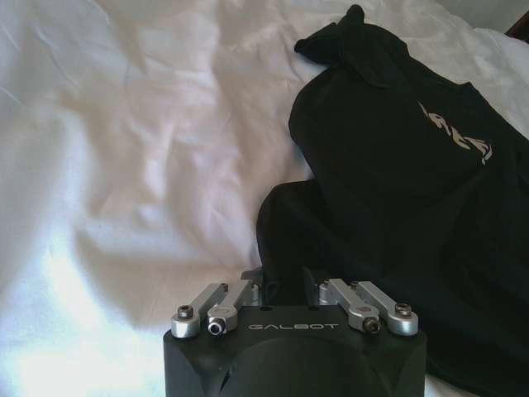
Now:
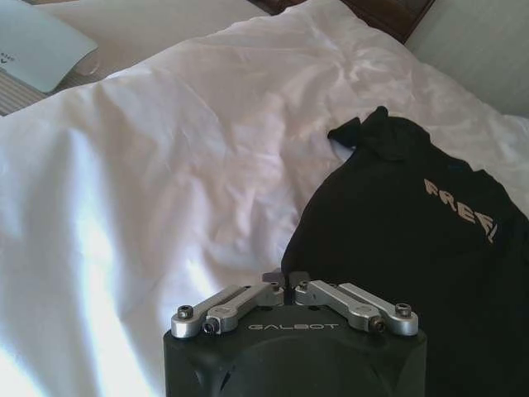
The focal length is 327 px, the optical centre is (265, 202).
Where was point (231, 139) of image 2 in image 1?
[135, 50]
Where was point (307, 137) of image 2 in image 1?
[253, 48]
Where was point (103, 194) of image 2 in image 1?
out of view
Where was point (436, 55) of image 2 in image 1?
out of view
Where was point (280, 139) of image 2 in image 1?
[213, 49]
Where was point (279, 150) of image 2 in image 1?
[213, 65]
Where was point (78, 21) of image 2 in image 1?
out of view
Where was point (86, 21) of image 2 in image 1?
out of view
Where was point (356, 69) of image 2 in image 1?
out of view
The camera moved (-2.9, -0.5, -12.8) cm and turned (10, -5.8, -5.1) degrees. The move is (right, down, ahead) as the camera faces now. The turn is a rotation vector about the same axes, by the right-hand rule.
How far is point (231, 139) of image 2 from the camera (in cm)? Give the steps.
Match in image 1: (135, 50)
Lens distortion: small
Without the rotation = (135, 50) rotated by (-10, 5.8, 5.1) degrees = (189, 110)
Disparity in x = 189 − 231 = -42 px
Pixels from centre = 189 − 265 = -76 px
Depth = (focal length × move right − pixels from centre × move ahead) ÷ disparity = (327 × (-2.9) − (-76) × (-12.8)) ÷ (-42) = (-948.3 − 972.8) ÷ (-42) = -1921.1 ÷ (-42) = 45.7 cm
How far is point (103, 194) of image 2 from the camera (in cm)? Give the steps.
Match in image 1: out of view, so can't triangulate
Estimated depth ≈ 29.5 cm
